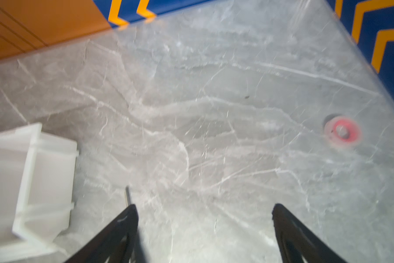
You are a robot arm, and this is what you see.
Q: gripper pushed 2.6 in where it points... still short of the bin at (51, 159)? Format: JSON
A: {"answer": true}
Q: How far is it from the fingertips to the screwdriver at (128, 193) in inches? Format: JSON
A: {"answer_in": 9.0}
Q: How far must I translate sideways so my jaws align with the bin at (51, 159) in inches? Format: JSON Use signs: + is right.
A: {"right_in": -10.4}
